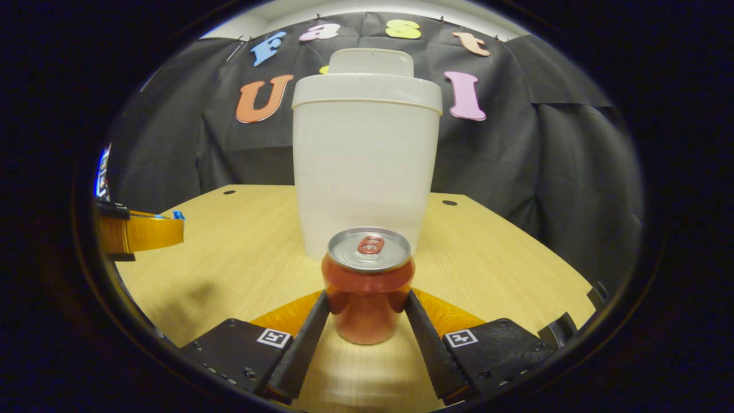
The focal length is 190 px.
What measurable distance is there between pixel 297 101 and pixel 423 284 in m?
0.325

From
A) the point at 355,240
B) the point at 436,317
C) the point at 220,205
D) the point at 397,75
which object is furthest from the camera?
the point at 220,205

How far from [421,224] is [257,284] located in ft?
0.840

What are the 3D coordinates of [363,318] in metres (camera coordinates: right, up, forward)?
(-0.004, -0.084, 0.108)

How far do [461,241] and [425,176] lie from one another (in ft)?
0.687

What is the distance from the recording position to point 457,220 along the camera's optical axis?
0.461 m

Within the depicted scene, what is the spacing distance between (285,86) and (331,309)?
96.0 cm

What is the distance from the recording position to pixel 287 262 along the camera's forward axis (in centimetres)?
25.5

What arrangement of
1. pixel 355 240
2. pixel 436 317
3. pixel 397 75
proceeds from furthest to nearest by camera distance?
pixel 397 75 → pixel 355 240 → pixel 436 317

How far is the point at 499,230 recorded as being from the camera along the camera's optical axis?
40.6cm

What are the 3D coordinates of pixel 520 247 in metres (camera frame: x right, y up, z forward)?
(0.358, -0.093, 0.313)

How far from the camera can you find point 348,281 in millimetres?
100

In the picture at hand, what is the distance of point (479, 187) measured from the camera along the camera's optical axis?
71.3cm

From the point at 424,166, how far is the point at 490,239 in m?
0.289

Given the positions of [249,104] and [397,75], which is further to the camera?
[249,104]

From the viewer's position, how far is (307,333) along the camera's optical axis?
0.078 m

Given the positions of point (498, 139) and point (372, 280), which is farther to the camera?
point (498, 139)

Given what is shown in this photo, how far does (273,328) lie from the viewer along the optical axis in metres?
0.074

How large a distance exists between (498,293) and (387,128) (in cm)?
30.0

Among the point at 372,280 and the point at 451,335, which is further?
the point at 372,280

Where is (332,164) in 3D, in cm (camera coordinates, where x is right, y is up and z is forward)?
(-4.6, 6.8, 21.6)

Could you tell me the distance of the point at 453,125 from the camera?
61.6 centimetres

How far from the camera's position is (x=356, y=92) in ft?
0.570
